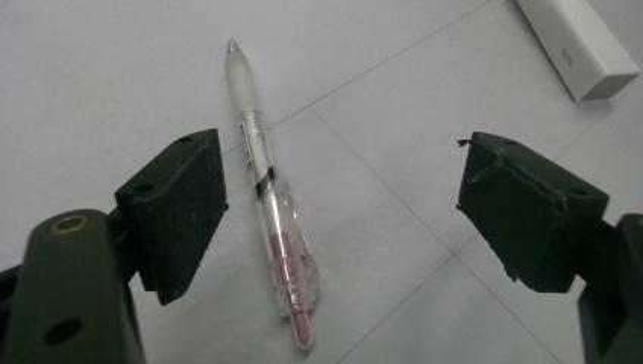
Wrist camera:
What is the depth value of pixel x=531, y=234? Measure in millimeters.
76 millimeters
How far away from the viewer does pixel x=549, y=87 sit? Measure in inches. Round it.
7 inches
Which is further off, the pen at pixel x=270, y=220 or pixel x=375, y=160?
Pixel x=375, y=160
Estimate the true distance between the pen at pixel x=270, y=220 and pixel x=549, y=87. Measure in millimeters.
157 millimeters
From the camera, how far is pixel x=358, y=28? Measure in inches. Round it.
7 inches
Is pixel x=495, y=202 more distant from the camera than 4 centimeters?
Yep
